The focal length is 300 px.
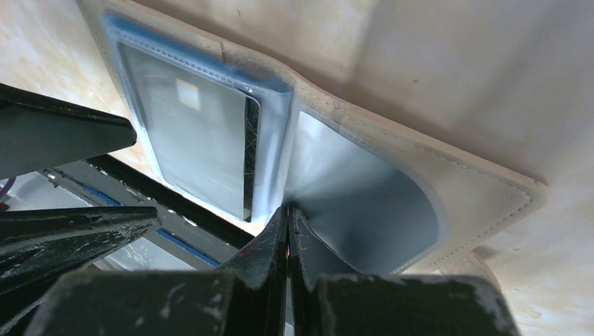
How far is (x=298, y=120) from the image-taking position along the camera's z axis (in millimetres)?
97

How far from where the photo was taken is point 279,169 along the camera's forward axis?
120 mm

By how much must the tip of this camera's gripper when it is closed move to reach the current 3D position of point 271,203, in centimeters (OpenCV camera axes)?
(-0.8, -0.5, -0.9)

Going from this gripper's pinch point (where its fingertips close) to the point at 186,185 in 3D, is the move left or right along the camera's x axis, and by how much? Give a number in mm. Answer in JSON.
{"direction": "left", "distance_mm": 56}

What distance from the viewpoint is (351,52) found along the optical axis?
7.9 centimetres

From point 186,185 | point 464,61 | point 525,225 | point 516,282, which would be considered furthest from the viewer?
point 186,185

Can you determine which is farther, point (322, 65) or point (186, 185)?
point (186, 185)

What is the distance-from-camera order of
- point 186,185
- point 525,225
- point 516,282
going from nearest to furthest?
point 525,225
point 516,282
point 186,185

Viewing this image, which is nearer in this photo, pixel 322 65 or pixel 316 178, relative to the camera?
pixel 322 65

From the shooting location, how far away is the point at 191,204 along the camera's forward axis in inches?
9.24

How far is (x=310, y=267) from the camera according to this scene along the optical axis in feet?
0.25

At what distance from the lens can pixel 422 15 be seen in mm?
65

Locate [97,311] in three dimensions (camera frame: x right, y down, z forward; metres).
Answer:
(-0.020, 0.014, 0.030)

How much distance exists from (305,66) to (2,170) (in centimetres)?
11.8

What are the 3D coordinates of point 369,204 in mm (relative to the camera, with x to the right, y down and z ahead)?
(26, 12, 110)

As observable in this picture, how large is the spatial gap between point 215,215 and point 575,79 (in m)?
0.22

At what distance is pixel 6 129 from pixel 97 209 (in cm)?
4.1

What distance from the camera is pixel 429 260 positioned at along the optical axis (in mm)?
120

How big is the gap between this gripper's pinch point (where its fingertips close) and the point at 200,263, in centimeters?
19.6

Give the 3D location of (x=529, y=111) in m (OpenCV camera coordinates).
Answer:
(0.054, -0.013, 0.069)

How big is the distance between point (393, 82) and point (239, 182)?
8.1cm

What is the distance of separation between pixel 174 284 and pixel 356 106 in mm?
71

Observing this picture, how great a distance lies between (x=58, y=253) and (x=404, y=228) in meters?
0.12

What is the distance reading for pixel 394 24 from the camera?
0.07 meters

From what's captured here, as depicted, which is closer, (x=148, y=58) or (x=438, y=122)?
(x=438, y=122)

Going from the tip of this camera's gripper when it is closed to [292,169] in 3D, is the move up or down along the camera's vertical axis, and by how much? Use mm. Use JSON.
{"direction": "up", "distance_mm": 21}

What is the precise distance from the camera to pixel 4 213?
3.11 inches
